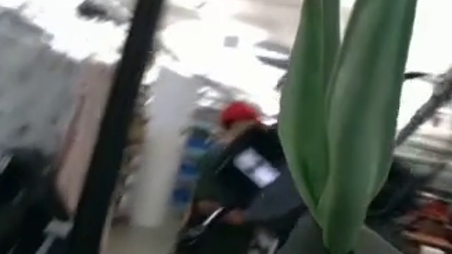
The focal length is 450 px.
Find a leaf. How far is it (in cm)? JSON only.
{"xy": [368, 75], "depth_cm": 9.8}
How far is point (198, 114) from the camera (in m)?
5.140
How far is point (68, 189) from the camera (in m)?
3.168
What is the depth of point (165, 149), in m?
5.102
